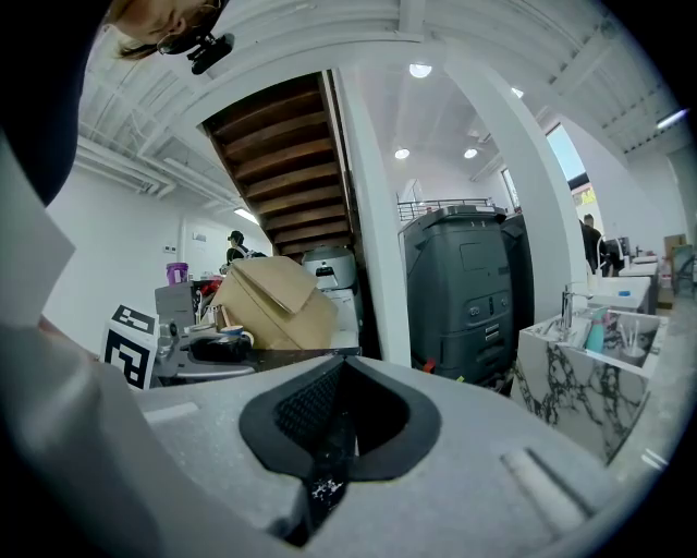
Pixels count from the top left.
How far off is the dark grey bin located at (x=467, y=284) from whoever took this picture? Looks like 0.6 meters.
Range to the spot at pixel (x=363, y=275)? Looks like 2.3 meters.
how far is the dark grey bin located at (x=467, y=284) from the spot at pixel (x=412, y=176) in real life My estimate is 5.6 meters.
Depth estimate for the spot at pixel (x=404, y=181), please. Around 4.8 meters.
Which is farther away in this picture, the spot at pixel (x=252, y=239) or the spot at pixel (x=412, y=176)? The spot at pixel (x=412, y=176) is more distant.
